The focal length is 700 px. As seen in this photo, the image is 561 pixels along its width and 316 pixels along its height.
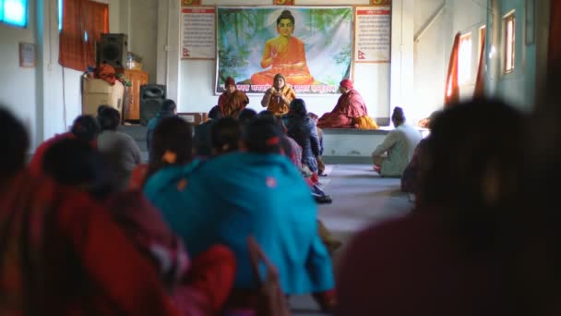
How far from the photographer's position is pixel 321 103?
41.5 ft

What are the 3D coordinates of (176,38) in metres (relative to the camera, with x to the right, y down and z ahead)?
(-1.87, -2.15, 12.66)

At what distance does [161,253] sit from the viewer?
1409 mm

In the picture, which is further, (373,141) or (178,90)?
(178,90)

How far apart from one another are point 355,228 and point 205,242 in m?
2.76

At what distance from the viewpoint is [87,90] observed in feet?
36.0

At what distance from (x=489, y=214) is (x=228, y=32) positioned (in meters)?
11.9

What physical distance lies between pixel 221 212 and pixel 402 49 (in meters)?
10.6

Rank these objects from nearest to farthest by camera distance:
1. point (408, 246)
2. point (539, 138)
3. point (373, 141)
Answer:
point (539, 138) → point (408, 246) → point (373, 141)

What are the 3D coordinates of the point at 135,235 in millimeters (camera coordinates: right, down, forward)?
(-290, 154, 1404)

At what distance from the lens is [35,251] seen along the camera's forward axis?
1.23 meters

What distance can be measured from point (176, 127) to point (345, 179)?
550 cm

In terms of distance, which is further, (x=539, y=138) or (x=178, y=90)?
(x=178, y=90)

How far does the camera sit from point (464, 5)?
37.0ft

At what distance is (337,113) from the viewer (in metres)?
10.4

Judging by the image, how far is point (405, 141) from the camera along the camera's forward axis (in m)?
7.81

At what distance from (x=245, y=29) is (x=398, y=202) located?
719 centimetres

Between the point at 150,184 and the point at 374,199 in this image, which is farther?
the point at 374,199

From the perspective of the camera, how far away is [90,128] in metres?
4.11

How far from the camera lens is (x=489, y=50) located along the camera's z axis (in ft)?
30.4

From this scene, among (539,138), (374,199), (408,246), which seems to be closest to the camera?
(539,138)

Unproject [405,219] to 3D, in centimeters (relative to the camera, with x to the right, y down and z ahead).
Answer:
(19, 9, 107)

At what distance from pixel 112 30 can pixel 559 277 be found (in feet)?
40.3
